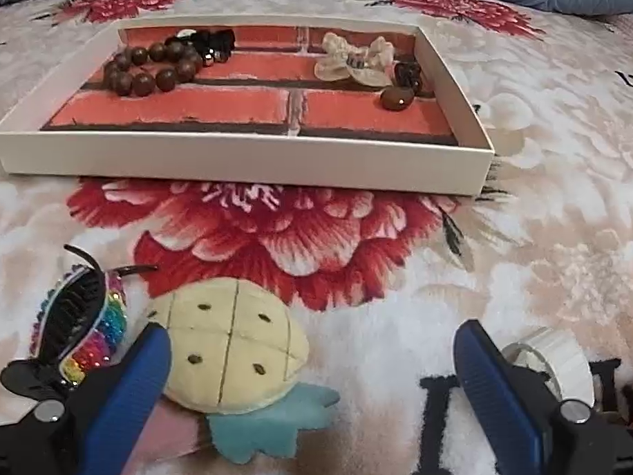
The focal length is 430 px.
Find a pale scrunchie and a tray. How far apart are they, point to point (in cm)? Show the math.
Pale scrunchie: pixel (354, 59), depth ≈ 35.2 cm
Tray: pixel (240, 162), depth ≈ 24.0 cm
Difference across the image ≈ 12.9 cm
Depth difference = 35.2 - 24.0 = 11.2 cm
Distance = sqrt(difference across the image^2 + depth difference^2) = sqrt(12.9^2 + 11.2^2) = 17.1 cm
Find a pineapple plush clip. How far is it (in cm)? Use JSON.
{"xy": [237, 363], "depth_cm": 12.9}
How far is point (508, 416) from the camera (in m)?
0.075
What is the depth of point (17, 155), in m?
0.238
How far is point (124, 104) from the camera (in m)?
0.320
